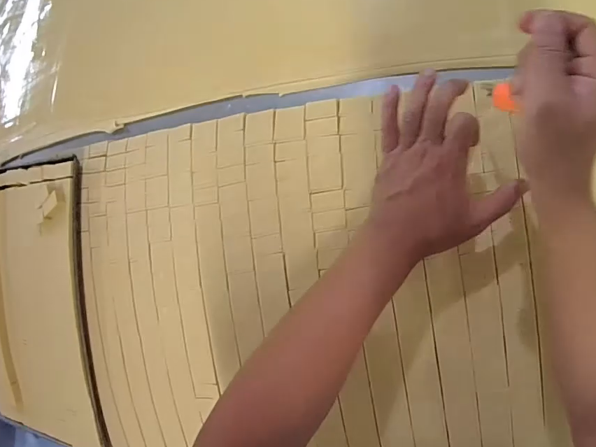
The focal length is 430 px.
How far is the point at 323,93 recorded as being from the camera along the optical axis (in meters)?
0.494

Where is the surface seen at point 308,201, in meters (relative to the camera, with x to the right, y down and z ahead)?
(0.012, -0.024, 0.487)

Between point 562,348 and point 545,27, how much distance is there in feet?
0.804

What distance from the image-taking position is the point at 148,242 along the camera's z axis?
1.829ft

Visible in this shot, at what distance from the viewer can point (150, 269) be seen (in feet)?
1.828

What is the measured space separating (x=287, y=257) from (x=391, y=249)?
16.5 cm

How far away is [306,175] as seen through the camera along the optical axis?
0.491 meters

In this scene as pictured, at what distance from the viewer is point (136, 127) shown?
58.7 centimetres

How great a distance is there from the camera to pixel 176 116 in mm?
559

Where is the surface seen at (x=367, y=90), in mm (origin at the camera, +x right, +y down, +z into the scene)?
(75, -152, 476)

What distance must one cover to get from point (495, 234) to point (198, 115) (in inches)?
15.47

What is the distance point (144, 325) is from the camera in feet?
1.823

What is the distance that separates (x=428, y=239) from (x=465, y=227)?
0.038 m

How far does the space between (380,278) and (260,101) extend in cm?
28.1

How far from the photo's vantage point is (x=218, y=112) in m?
0.537

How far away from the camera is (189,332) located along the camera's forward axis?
0.532 m

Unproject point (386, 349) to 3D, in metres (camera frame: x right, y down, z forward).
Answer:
(0.092, 0.139, 0.458)
